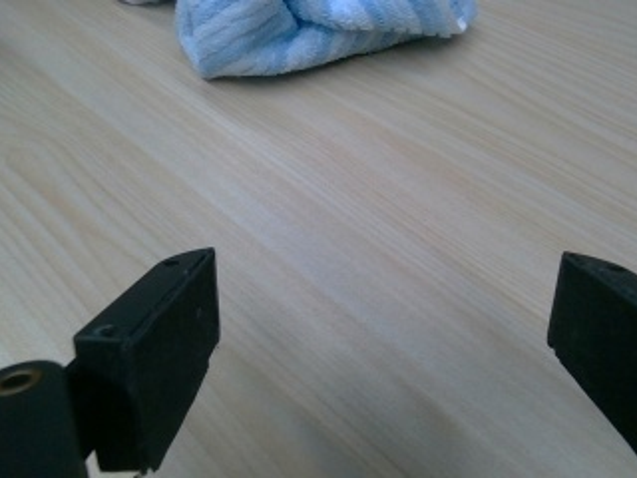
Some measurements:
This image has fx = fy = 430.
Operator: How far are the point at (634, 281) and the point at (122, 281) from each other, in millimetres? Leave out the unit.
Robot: 145
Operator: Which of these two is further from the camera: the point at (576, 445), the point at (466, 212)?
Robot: point at (466, 212)
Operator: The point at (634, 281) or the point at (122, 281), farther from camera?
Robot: point at (122, 281)
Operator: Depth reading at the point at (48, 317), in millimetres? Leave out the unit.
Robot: 143
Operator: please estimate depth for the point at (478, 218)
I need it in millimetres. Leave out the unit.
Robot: 171
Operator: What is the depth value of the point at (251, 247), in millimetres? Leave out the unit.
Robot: 159
